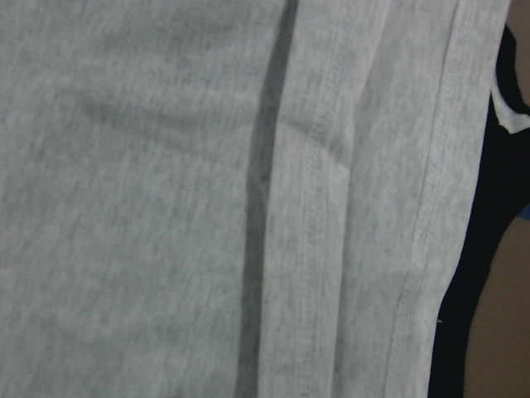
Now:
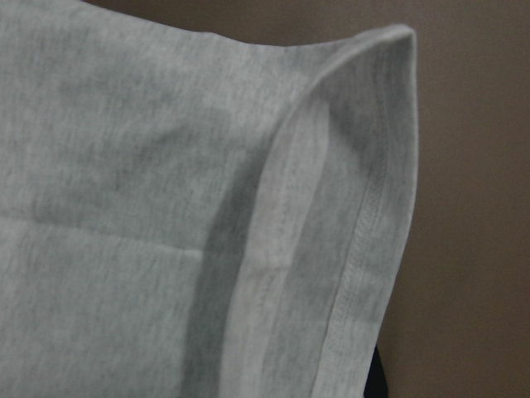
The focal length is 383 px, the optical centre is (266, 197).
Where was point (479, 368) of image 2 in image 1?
out of view
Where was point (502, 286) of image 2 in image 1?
out of view
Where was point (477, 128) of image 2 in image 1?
out of view
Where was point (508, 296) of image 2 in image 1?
out of view
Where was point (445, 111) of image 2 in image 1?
out of view
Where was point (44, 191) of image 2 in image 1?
out of view
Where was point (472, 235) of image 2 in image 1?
out of view
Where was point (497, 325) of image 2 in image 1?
out of view
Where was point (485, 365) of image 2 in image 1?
out of view
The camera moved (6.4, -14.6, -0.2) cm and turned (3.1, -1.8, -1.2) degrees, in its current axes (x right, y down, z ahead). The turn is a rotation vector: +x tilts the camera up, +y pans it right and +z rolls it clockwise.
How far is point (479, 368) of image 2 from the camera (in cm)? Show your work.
Match in image 1: out of view, so can't triangulate
Estimated depth ≈ 18.6 cm
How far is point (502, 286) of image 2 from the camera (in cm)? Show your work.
Match in image 1: out of view, so can't triangulate
Estimated depth ≈ 19.3 cm
